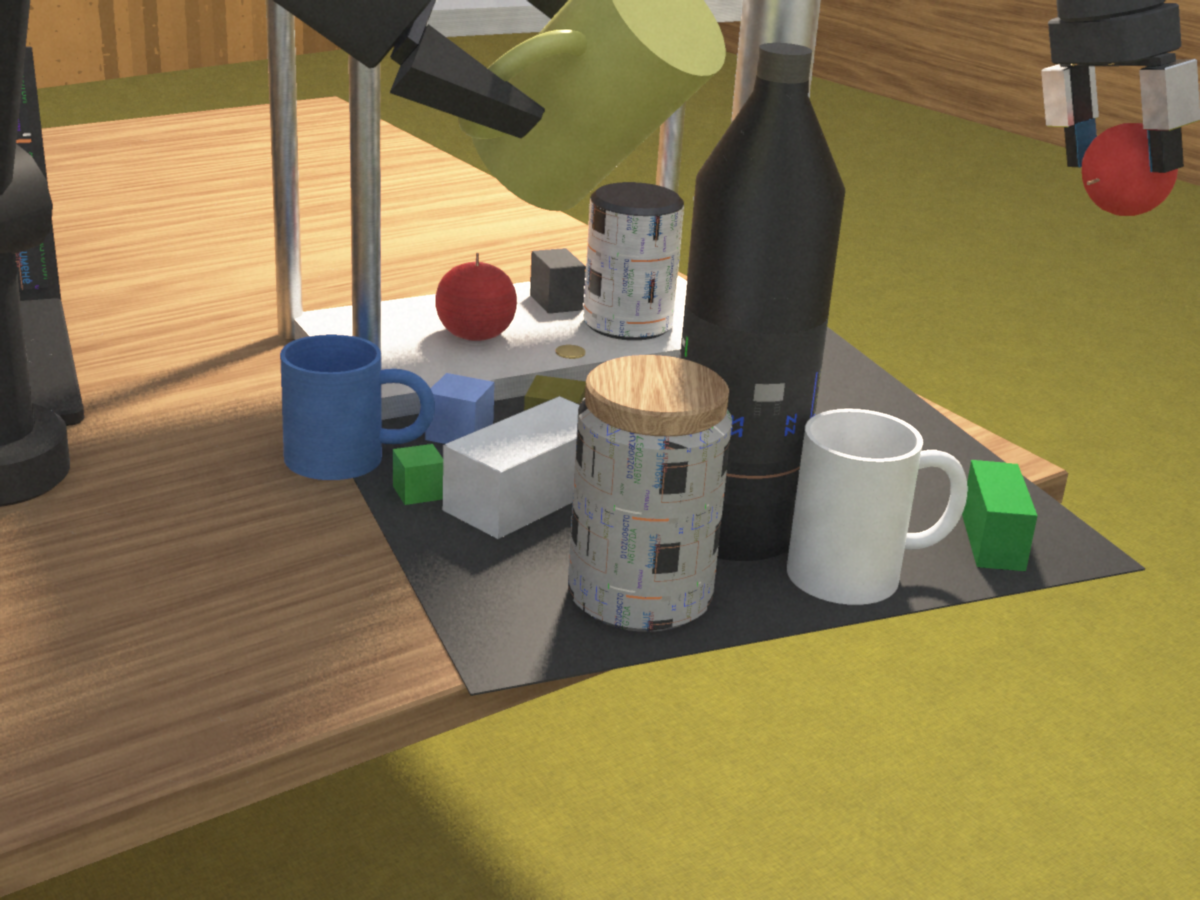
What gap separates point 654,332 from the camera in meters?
1.244

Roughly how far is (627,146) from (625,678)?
1.368 metres

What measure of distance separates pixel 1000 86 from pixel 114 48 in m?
2.578

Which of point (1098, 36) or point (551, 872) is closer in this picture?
point (1098, 36)

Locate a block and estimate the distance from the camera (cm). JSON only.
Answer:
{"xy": [557, 280], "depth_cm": 127.4}

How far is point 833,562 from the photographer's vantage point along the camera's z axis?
3.067ft

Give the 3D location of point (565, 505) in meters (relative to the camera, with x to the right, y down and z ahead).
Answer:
(-0.023, 0.037, 1.032)

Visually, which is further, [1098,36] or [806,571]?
[1098,36]

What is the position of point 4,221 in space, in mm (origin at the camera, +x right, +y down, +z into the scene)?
(-355, -136, 929)

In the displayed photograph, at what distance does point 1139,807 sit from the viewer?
72.76 inches

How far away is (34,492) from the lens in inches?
39.25

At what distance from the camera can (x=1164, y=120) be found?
1.072 m

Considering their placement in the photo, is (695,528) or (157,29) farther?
(157,29)

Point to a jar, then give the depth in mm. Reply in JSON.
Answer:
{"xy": [648, 491], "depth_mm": 856}

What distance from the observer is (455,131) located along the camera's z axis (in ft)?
13.949

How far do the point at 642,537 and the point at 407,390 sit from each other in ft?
1.072

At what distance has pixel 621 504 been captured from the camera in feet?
2.835

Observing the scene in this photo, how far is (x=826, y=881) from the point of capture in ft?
5.587

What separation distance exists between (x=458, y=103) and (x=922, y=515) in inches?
20.30
